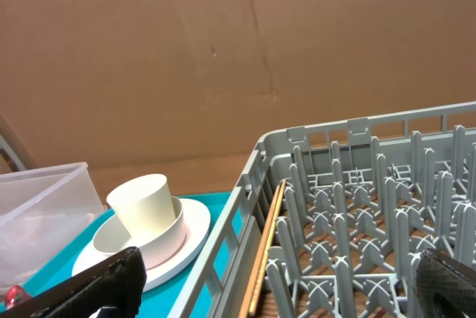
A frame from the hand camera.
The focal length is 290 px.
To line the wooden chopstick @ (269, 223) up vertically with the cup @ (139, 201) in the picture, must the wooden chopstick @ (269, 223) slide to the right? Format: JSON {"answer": "no"}
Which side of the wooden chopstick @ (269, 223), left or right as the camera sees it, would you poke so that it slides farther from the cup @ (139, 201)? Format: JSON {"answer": "left"}
